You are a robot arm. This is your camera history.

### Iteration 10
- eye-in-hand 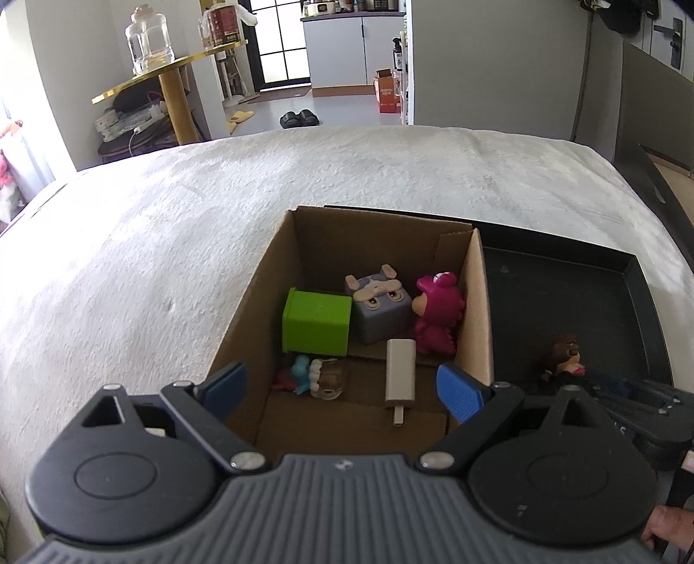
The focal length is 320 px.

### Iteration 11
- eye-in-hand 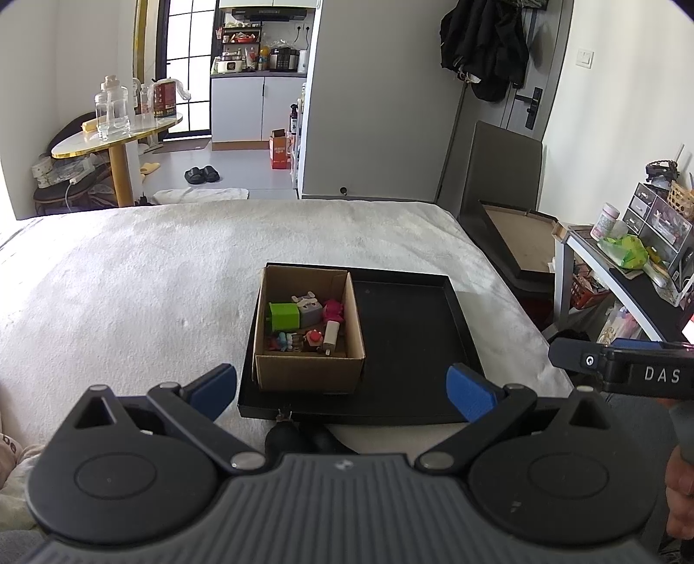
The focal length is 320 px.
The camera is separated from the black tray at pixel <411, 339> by 602 mm.
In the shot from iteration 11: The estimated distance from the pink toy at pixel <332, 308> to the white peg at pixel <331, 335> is 60 mm.
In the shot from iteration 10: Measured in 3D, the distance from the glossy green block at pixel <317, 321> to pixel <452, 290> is 103 mm.
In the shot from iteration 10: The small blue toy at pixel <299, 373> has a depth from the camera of 235 mm.
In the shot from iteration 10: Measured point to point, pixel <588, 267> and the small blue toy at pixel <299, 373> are 361 mm apart.
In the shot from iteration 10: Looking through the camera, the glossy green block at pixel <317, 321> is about 231 mm away.
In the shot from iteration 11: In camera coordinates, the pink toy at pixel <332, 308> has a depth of 572 mm.
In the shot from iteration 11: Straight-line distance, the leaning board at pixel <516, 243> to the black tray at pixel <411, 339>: 588 mm.
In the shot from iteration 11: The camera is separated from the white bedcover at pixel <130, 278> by 636 mm.
